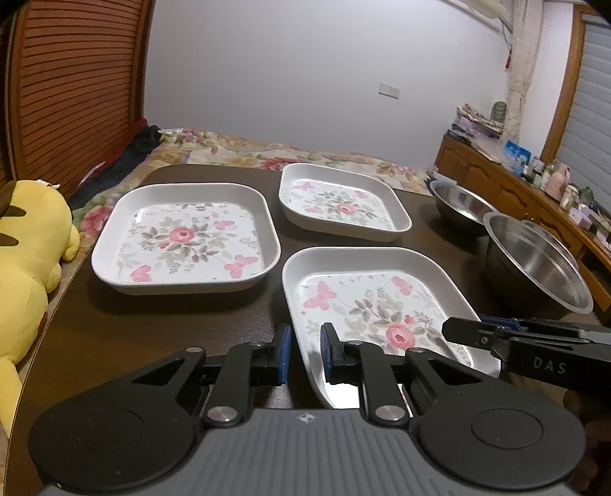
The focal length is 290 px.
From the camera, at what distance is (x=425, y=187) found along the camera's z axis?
1280 mm

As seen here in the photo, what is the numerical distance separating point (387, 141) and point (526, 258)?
6.351 feet

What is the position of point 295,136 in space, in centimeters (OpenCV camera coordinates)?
(-10.9, -91.0, 188.3)

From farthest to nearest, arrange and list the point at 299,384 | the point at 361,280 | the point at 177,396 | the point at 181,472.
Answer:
the point at 361,280, the point at 299,384, the point at 177,396, the point at 181,472

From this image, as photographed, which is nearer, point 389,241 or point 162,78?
point 389,241

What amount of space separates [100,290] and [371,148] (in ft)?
6.961

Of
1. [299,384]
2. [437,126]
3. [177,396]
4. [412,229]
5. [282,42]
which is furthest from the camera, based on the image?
[437,126]

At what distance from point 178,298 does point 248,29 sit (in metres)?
1.974

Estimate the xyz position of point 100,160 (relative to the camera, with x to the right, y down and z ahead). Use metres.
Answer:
(-0.718, -0.357, 0.727)

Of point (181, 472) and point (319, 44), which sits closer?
point (181, 472)

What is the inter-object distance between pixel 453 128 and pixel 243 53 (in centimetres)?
165.0

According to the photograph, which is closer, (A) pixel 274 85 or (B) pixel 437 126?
(A) pixel 274 85

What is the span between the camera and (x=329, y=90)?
169.3 centimetres

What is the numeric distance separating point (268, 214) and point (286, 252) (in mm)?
38

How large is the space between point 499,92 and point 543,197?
4.115 feet

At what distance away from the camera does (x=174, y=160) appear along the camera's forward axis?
2.962 feet

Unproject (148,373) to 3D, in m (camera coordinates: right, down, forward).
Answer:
(-0.050, 0.034, 0.073)

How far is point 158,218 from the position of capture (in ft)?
0.783

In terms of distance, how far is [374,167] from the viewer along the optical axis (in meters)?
1.302

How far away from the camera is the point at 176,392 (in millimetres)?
65

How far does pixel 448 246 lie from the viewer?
0.315 m

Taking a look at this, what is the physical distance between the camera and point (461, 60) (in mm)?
1534

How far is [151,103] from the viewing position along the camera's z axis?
155.0cm
